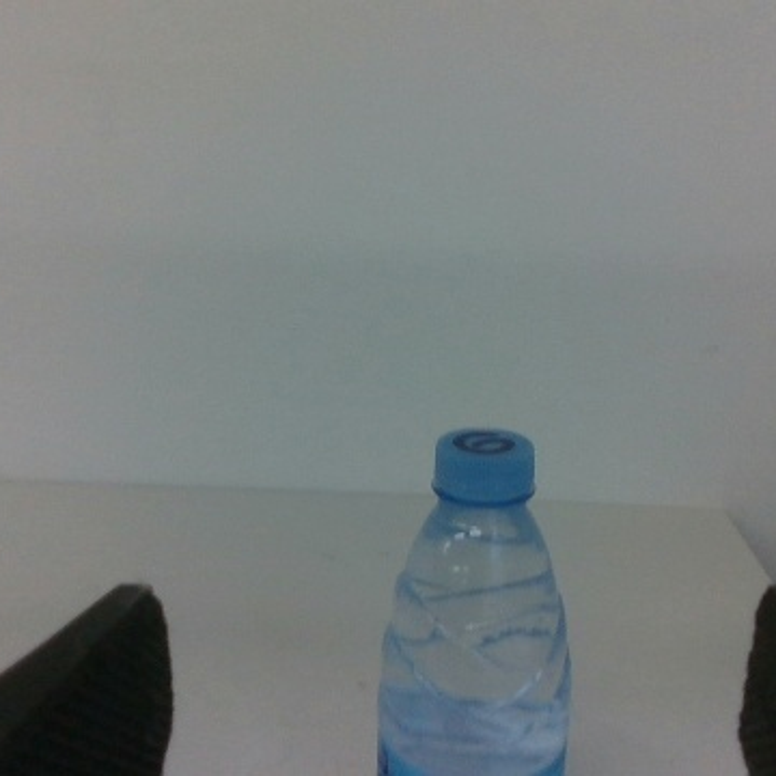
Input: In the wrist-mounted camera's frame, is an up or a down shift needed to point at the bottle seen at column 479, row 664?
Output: down
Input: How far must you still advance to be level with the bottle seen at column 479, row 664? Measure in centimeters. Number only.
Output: 15.0
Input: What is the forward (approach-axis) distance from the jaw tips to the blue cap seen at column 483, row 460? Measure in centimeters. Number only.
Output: 17.3
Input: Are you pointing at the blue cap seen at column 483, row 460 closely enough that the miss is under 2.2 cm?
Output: no
